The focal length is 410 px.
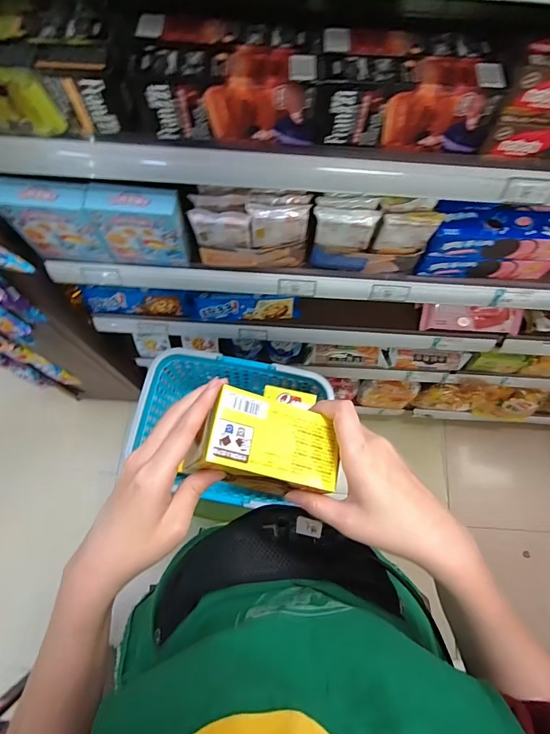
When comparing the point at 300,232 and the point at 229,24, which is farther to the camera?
the point at 300,232

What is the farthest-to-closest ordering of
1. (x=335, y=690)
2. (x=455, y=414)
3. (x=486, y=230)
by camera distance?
(x=455, y=414) > (x=486, y=230) > (x=335, y=690)

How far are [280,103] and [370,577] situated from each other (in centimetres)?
52.1

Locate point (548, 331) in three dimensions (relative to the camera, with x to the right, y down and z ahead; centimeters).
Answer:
(57.8, -7.4, 86.6)

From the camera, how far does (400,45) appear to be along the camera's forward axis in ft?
1.467

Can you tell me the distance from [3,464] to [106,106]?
1.319 meters

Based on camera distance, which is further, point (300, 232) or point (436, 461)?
point (436, 461)

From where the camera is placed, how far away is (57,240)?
2.027 feet

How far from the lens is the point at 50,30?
44.0 cm

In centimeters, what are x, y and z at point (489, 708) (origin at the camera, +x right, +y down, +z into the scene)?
(13.8, 21.8, 26.3)

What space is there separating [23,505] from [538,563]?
1734 mm

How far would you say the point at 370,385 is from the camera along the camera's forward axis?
48.03 inches

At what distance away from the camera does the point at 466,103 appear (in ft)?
1.466

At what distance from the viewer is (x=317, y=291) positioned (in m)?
0.693

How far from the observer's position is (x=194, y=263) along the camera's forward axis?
0.663 m

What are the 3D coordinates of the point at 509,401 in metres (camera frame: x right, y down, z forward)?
(0.702, 0.103, 1.229)

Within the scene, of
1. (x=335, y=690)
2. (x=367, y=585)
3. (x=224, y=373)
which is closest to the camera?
(x=335, y=690)

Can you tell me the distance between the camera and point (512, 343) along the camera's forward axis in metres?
0.905

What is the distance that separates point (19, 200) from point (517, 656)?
0.718m

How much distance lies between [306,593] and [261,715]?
17.3 centimetres

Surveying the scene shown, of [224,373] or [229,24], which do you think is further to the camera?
[224,373]

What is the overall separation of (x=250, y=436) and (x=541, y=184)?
19.37 inches

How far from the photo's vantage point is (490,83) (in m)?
0.435
